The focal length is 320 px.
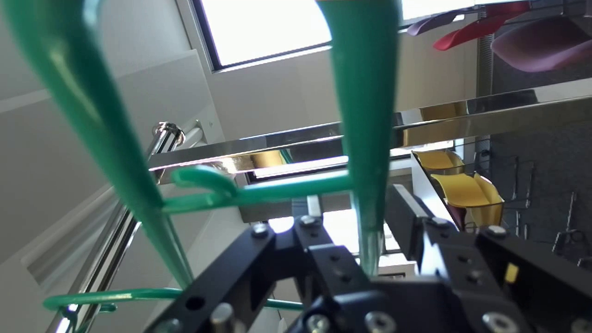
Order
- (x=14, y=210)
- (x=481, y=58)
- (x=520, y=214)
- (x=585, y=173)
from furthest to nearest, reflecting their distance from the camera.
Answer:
1. (x=481, y=58)
2. (x=520, y=214)
3. (x=585, y=173)
4. (x=14, y=210)

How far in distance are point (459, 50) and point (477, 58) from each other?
0.637ft

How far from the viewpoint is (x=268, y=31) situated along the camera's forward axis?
11.295ft

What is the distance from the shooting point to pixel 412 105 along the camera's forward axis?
337.5 centimetres

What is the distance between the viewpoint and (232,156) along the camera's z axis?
0.30 meters

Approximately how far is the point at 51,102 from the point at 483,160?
357.1 centimetres

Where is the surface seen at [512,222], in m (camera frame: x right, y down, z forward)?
(2.023, 0.515, 2.899)

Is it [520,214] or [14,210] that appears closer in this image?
[14,210]

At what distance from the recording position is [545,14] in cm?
185.9

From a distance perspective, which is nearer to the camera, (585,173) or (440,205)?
(585,173)

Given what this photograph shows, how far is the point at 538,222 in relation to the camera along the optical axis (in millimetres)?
2504

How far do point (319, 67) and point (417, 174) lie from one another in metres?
1.50

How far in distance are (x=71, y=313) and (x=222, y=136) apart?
8.350 feet

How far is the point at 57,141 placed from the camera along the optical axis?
1161 millimetres

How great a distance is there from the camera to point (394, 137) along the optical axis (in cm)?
28.2

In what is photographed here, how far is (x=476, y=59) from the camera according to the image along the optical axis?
3128 mm

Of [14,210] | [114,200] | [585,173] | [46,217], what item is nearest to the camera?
[14,210]

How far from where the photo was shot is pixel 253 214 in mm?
4132

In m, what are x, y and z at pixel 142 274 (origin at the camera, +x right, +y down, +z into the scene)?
(-0.782, 0.574, 1.667)

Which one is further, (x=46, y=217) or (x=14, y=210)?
(x=46, y=217)

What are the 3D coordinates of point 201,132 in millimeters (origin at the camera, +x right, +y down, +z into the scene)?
(-662, -251, 2334)

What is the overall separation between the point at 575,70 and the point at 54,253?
277.2cm

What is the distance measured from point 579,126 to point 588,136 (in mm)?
85
